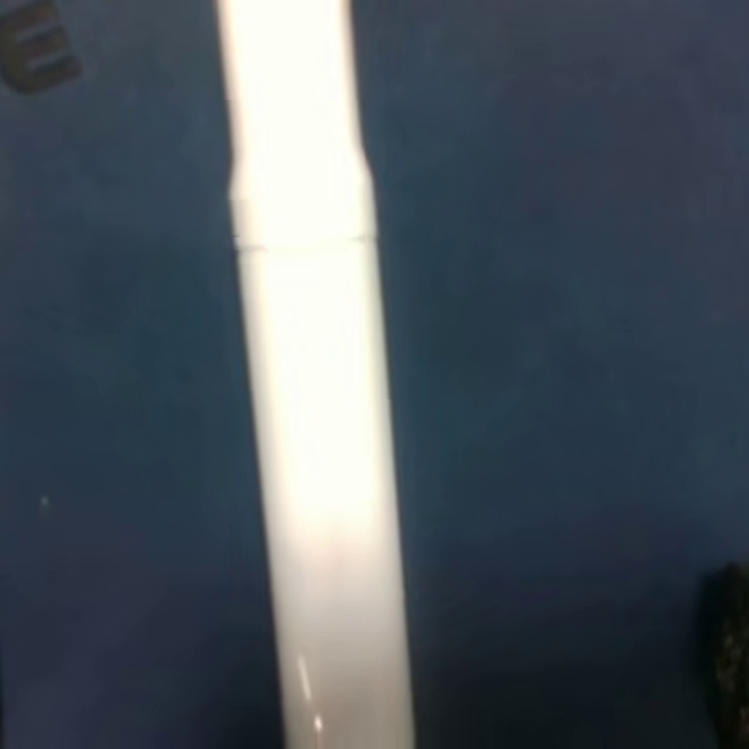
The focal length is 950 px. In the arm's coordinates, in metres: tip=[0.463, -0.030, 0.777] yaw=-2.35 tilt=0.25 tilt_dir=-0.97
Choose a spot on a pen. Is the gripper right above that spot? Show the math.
Pen: pixel (308, 390)
Where the gripper would land: (338, 612)
Gap right in the image ≈ -0.005 m
Gap up in the image ≈ 0.029 m
Image right, in the arm's axes = (cos(yaw), sin(yaw)) = (cos(-2.35), sin(-2.35)) = (-0.703, -0.711)
Image up, in the arm's axes = (-sin(yaw), cos(yaw)) = (0.711, -0.703)
Move = gap right · image right + gap up · image up = -0.005 · (-0.703, -0.711) + 0.029 · (0.711, -0.703) = (0.024, -0.017) m
New position = tip + move = (0.463, -0.030) + (0.024, -0.017) = (0.487, -0.047) m
Length of the move = √(0.024² + (-0.017)²) = 0.029 m
Lined up (within 0.02 m)? 0.029 ≥ 0.02, so no
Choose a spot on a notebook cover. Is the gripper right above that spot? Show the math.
Notebook cover: pixel (581, 312)
Where the gripper would land: (338, 612)
Gap right in the image ≈ 0.032 m
Gap up in the image ≈ 0.037 m
Image right, in the arm's axes = (cos(yaw), sin(yaw)) = (cos(-2.35), sin(-2.35)) = (-0.703, -0.711)
Image up, in the arm's axes = (-sin(yaw), cos(yaw)) = (0.711, -0.703)
Move = gap right · image right + gap up · image up = 0.032 · (-0.703, -0.711) + 0.037 · (0.711, -0.703) = (0.004, -0.049) m
New position = tip + move = (0.463, -0.030) + (0.004, -0.049) = (0.467, -0.079) m
Length of the move = √(0.004² + (-0.049)²) = 0.049 m
Lined up (within 0.02 m)? 0.049 ≥ 0.02, so no
